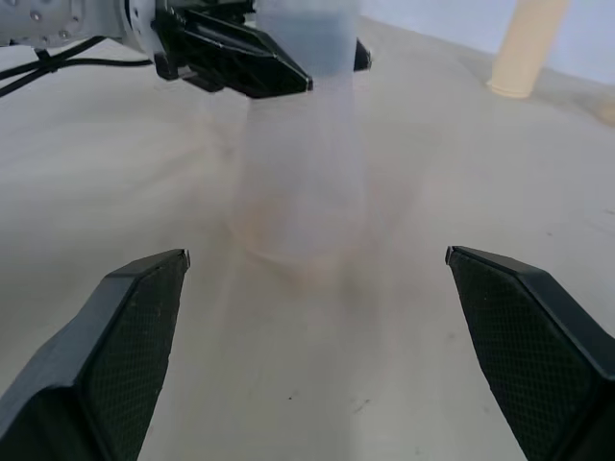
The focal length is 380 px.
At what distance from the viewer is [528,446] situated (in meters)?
0.069

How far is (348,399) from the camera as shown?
0.166m

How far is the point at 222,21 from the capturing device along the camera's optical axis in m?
0.161

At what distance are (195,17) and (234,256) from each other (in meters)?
0.129

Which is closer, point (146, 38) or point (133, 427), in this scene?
point (133, 427)

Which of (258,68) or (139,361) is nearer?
(139,361)

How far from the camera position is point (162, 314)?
0.273 feet

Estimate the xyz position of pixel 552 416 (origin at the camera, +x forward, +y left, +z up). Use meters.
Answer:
(0.063, -0.042, -0.032)

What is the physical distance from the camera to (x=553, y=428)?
0.063 metres

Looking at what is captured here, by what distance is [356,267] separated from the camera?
0.229m

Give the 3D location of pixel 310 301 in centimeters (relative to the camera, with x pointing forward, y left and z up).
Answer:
(20.8, -0.5, -3.9)

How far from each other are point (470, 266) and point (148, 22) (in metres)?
0.188

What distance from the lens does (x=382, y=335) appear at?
191 millimetres

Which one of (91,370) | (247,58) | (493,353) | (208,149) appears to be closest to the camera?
(91,370)

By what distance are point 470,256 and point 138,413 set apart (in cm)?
8.0

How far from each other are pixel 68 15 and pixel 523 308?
0.252 metres

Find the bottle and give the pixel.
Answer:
[300,154]

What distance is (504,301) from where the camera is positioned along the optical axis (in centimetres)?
7.6
